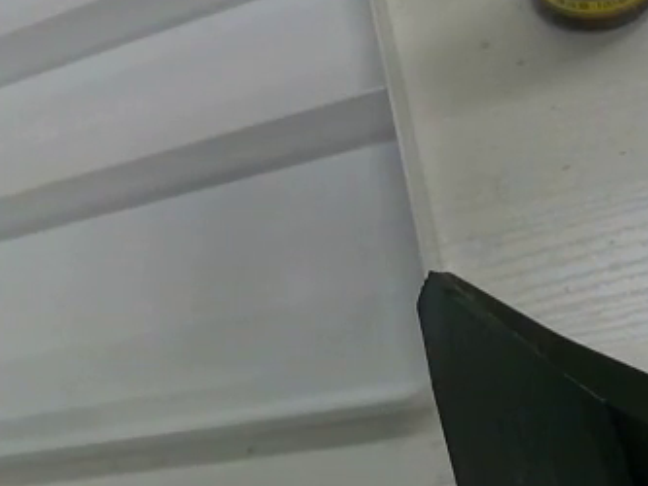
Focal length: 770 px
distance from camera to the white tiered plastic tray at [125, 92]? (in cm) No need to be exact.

33 cm

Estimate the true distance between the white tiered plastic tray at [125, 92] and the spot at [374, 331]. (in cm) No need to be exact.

16 cm

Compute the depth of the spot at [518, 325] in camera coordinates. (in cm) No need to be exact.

12 cm

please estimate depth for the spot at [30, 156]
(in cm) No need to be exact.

34 cm

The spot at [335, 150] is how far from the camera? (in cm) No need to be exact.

29 cm

